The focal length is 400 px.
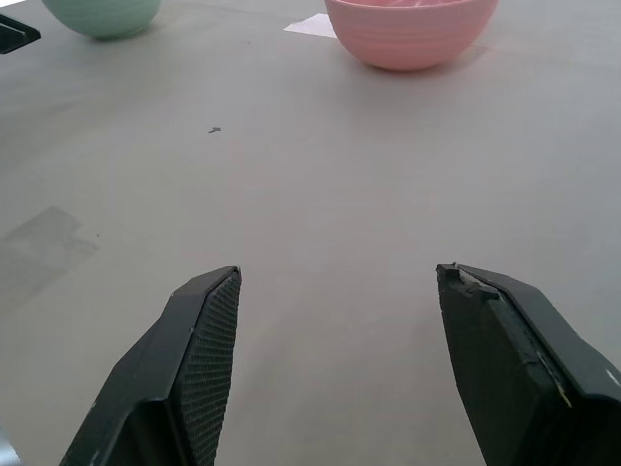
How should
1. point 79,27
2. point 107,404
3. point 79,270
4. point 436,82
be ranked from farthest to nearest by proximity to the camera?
point 79,27 → point 436,82 → point 79,270 → point 107,404

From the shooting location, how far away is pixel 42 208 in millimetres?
220

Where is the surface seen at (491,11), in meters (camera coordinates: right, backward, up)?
(0.113, -0.248, 0.138)

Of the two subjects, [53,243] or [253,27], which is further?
[253,27]

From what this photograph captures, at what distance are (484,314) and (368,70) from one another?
0.849 feet

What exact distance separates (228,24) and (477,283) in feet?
1.41

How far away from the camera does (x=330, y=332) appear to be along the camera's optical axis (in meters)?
0.12

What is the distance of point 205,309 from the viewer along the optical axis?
7.4cm

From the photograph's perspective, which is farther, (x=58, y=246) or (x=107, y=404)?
(x=58, y=246)

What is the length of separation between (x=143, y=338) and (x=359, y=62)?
29.0cm

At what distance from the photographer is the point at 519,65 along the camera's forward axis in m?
0.28

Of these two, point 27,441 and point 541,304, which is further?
point 27,441

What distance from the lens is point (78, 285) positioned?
18.0cm

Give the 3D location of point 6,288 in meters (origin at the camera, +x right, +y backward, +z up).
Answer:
(-0.142, -0.180, -0.026)

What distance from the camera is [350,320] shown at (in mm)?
130

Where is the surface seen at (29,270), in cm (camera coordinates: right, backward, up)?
(-13.7, -18.9, -1.8)

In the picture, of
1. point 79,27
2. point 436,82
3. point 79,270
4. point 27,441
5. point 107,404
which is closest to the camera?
point 107,404

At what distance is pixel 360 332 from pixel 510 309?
0.06 meters

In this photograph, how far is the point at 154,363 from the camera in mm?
62

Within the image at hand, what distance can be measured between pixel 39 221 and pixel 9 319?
66 millimetres

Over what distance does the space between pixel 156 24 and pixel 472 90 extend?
1.198ft

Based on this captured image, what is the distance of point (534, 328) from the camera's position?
0.07 meters

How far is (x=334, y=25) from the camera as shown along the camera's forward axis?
0.27 m
